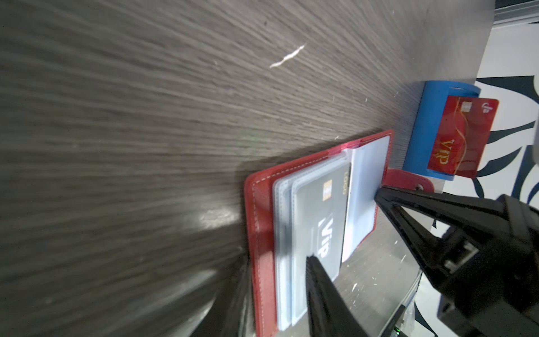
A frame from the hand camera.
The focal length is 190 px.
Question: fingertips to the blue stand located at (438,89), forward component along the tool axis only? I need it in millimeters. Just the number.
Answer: 165

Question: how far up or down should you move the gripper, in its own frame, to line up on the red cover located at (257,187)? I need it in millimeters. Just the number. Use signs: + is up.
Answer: 42

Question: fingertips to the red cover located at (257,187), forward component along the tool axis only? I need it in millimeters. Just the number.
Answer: 7

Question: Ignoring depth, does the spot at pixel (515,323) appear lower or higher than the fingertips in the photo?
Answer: Lower

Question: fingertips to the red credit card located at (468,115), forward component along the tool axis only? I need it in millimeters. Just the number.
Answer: 149

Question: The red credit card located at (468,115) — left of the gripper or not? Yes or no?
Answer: No

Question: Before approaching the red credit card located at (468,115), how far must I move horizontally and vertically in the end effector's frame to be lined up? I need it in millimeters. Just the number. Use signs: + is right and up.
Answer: [222, 38]

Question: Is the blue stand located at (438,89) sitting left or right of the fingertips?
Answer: right

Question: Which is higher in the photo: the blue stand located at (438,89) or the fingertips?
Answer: The blue stand located at (438,89)

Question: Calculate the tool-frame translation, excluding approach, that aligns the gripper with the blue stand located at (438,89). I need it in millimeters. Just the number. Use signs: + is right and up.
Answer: [191, 62]

